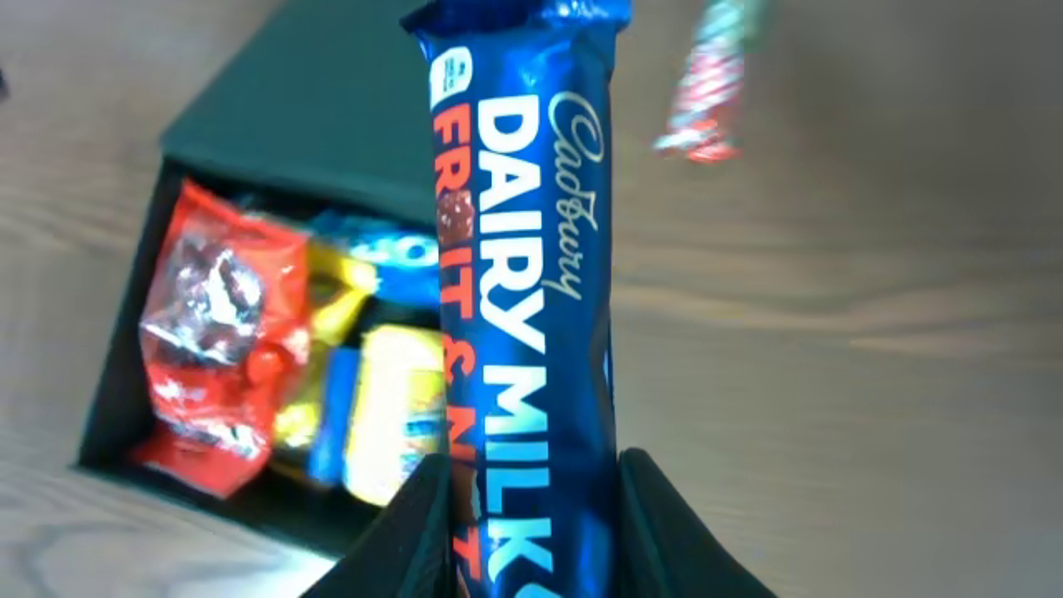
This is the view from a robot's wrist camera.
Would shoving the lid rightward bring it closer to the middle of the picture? yes
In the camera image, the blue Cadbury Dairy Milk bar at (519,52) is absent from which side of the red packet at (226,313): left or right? left
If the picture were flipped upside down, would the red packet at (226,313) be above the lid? yes
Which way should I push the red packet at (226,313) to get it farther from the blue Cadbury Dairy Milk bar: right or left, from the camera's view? left
